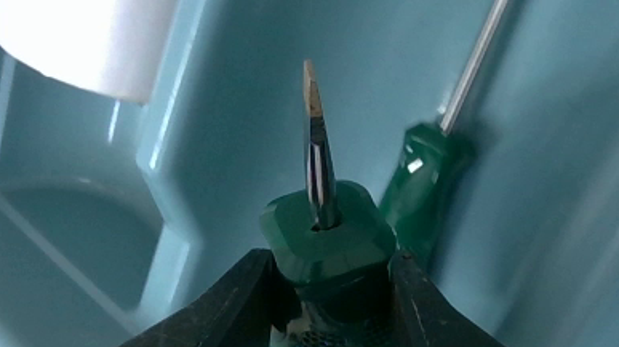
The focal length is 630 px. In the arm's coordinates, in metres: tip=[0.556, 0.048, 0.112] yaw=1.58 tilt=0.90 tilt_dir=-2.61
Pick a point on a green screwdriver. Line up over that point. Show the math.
Green screwdriver: pixel (325, 237)
Going straight down, the gripper lands at: (453, 222)
Offset right in the image ≈ 0.008 m, after correcting for the viewing angle (in raw pixels, the point is left of the landing spot)
Offset up in the image ≈ 0.011 m, after correcting for the viewing angle (in raw pixels, the point is below the landing spot)
Image right, in the arm's axes = (cos(yaw), sin(yaw)) = (cos(1.58), sin(1.58)) = (-0.009, 1.000)
Image up, in the arm's axes = (-sin(yaw), cos(yaw)) = (-1.000, -0.009)
Move = offset right × image right + offset up × image up = 0.008 × (-0.009, 1.000) + 0.011 × (-1.000, -0.009) = (-0.011, 0.008) m
Goal = tip + move = (0.556, 0.048) + (-0.011, 0.008) = (0.545, 0.056) m
Length of the move = √((-0.011)² + 0.008²) = 0.014 m
Already lined up (within 0.02 m)? 0.014 < 0.02, so yes
